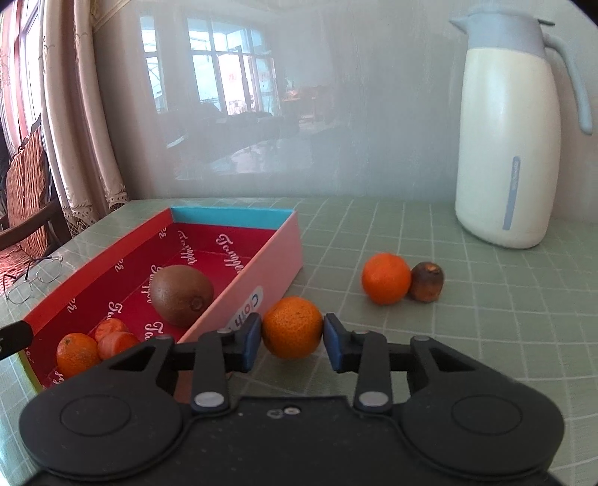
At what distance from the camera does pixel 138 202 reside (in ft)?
1.845

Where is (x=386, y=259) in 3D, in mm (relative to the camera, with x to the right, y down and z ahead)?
(69, 4, 197)

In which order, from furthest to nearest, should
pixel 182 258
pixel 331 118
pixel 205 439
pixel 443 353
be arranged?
pixel 331 118 → pixel 182 258 → pixel 443 353 → pixel 205 439

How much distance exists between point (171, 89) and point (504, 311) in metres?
0.625

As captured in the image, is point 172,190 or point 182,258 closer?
point 182,258

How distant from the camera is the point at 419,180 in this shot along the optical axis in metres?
0.367

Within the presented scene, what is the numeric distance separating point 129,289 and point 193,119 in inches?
14.46

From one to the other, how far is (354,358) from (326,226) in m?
0.250

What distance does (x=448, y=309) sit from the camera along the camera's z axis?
0.618 ft

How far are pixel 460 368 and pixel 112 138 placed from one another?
826mm

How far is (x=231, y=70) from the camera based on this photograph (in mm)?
391

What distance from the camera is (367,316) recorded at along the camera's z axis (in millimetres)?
201

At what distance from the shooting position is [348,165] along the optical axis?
40.4cm

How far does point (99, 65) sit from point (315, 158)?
661 millimetres

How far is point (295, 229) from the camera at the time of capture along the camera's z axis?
0.780 feet

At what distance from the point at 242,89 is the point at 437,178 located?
1.114 feet

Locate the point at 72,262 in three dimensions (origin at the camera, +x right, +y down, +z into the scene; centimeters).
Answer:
(-36.1, 1.3, 35.2)

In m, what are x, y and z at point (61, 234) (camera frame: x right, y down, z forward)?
(-0.696, -0.061, 0.626)

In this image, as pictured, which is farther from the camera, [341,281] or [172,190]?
[172,190]

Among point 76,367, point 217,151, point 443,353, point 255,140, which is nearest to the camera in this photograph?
point 443,353

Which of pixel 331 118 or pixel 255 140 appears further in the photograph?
pixel 255 140

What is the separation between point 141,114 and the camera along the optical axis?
0.514 meters

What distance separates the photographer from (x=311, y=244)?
11.85 inches
